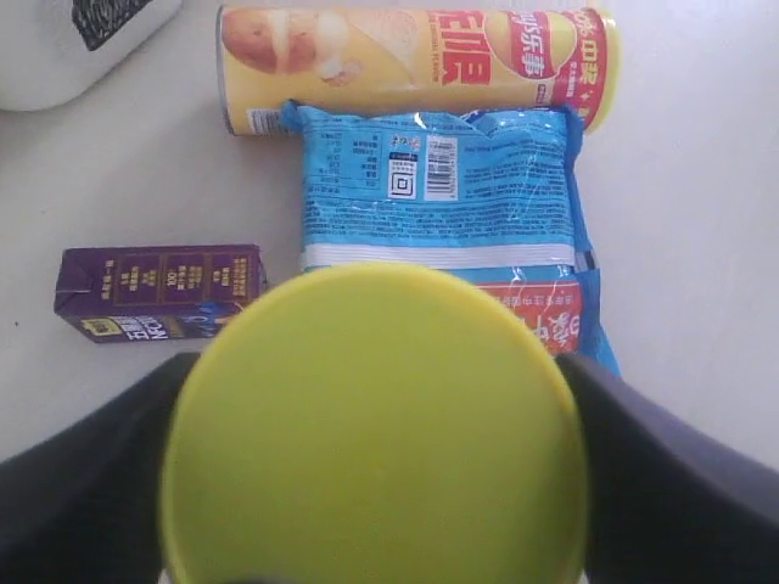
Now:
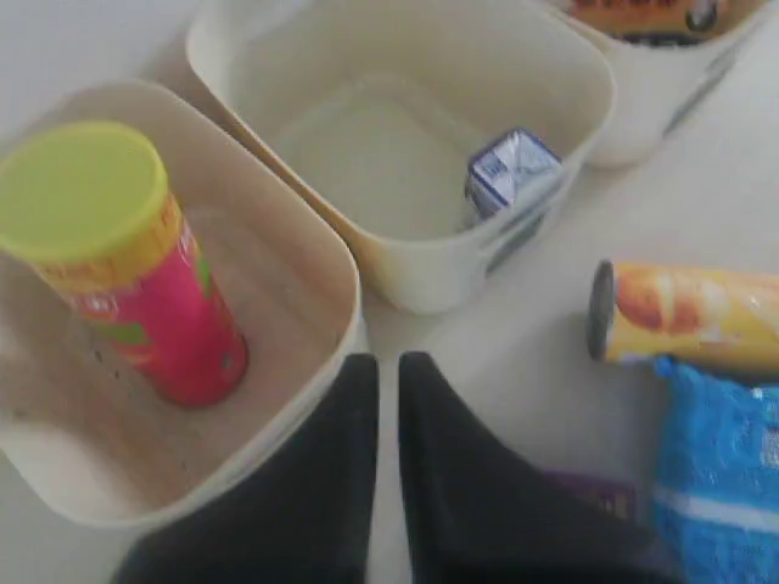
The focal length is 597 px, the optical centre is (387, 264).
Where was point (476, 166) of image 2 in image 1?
out of view
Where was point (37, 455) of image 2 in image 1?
out of view
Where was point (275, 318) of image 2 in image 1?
out of view
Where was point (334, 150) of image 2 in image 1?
out of view
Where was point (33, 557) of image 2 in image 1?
out of view
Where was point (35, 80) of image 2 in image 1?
out of view
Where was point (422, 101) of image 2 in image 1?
out of view
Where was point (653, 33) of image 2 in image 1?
out of view
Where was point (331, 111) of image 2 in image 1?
out of view
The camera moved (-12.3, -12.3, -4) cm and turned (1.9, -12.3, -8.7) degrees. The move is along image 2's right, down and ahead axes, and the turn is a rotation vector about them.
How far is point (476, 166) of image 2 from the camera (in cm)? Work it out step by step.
Same point in image 1: out of view, so can't triangulate
Depth ≈ 35.0 cm
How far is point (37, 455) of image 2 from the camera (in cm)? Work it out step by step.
Same point in image 1: out of view, so can't triangulate
Depth ≈ 28.5 cm
